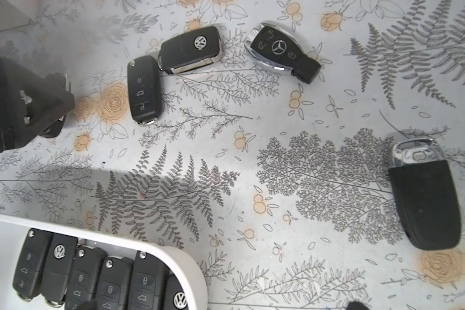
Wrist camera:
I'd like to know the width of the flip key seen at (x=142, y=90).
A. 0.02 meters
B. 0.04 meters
B. 0.04 meters

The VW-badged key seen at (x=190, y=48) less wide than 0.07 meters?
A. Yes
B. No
A. Yes

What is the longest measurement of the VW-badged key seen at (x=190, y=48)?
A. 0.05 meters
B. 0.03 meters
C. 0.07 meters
C. 0.07 meters

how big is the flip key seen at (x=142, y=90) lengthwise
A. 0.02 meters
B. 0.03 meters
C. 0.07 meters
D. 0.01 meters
C. 0.07 meters

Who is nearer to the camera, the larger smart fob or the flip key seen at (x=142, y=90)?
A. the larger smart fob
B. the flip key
A. the larger smart fob

